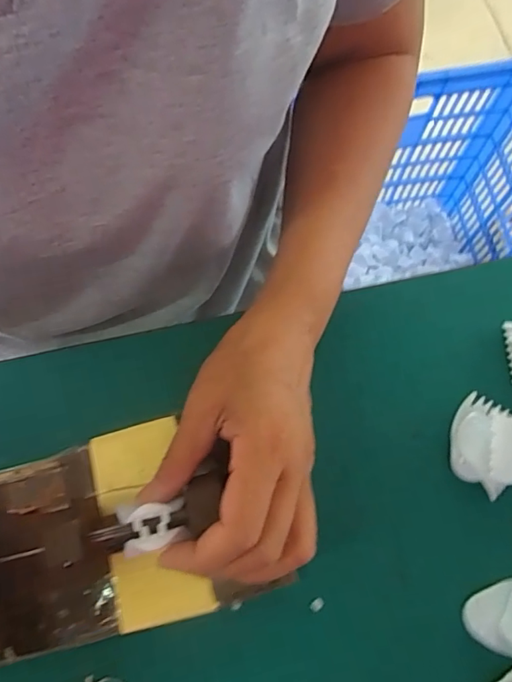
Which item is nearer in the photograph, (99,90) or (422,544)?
(99,90)

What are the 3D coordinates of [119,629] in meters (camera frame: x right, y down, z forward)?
(-0.074, 0.155, 0.257)

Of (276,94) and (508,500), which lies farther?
(508,500)

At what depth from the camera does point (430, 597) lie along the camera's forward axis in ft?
0.92

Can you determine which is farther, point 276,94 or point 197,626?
point 197,626

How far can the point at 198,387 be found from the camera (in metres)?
0.26

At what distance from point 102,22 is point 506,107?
906 mm

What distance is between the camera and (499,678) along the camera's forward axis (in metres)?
0.25

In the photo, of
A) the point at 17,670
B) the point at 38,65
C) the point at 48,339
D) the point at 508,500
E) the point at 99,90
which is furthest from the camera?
the point at 48,339

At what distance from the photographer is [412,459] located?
30.6 cm

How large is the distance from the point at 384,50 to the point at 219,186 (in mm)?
168

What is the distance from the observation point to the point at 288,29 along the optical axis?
219mm

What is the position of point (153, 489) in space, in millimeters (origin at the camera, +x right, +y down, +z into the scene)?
(-53, 76, 247)

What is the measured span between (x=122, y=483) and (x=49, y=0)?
0.22 meters

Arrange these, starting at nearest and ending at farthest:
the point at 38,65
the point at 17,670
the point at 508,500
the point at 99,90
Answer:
the point at 38,65
the point at 99,90
the point at 17,670
the point at 508,500

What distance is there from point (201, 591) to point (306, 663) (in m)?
0.07

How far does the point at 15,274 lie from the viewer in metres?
0.27

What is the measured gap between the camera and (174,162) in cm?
22.5

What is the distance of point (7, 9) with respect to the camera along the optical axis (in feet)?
0.55

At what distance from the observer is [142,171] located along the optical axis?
227 millimetres

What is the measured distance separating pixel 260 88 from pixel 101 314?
0.20m

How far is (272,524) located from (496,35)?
1.55 m

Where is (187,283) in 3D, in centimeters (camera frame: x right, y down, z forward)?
(-4.8, -3.8, 34.5)
